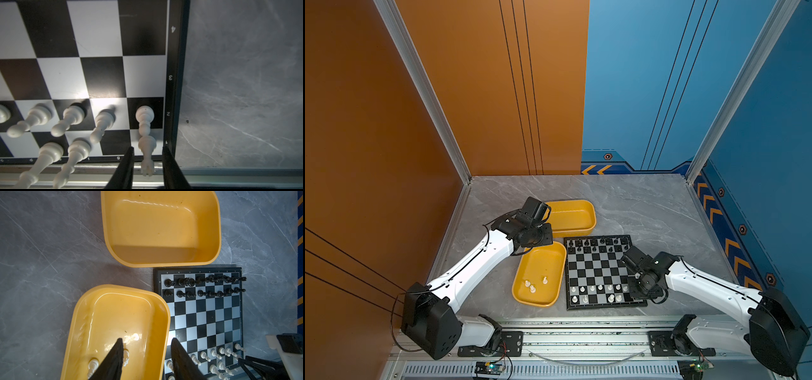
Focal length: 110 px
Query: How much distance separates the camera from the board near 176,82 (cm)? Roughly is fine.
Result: 9
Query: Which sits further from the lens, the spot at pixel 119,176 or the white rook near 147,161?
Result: white rook near 147,161
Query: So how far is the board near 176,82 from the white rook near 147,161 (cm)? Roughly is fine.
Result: 6
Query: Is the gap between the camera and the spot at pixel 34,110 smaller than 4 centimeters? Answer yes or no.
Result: No
